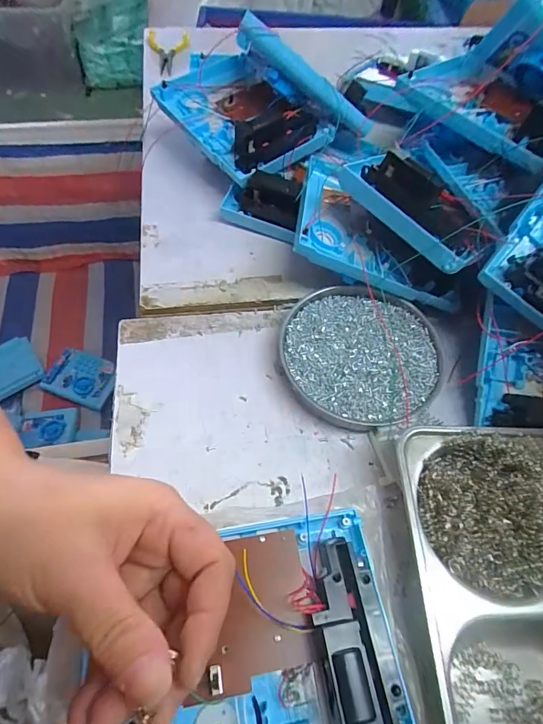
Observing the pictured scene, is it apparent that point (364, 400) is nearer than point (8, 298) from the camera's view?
Yes

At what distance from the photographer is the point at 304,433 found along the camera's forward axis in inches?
12.96

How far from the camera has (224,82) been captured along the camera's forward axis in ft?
1.602

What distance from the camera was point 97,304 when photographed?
1.343 m

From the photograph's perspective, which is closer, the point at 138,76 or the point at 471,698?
the point at 471,698

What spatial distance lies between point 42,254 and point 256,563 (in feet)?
4.197

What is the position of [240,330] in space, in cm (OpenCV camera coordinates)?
(-2.9, -2.9, 37.7)

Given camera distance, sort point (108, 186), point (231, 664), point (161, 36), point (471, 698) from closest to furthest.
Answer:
point (231, 664) → point (471, 698) → point (161, 36) → point (108, 186)

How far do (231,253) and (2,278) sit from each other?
1.146m

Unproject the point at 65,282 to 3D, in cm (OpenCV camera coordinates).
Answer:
(-65.0, -25.0, 129.3)

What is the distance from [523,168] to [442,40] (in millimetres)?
503

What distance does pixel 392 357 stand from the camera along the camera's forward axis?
354 millimetres

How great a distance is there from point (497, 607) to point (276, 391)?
0.205 meters

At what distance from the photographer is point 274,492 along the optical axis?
0.997ft

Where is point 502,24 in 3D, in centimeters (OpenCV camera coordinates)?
(22.9, -33.3, 40.6)

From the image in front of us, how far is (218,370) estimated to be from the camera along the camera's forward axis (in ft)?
1.162

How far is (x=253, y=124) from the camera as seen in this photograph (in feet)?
1.326

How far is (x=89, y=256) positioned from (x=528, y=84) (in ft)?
3.898

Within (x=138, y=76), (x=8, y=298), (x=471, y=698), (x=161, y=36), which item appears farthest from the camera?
(x=138, y=76)

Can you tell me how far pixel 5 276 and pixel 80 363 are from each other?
0.442 metres

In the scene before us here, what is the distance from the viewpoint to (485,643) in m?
0.252

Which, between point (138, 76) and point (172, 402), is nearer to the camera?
point (172, 402)

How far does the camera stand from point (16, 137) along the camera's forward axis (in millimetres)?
944
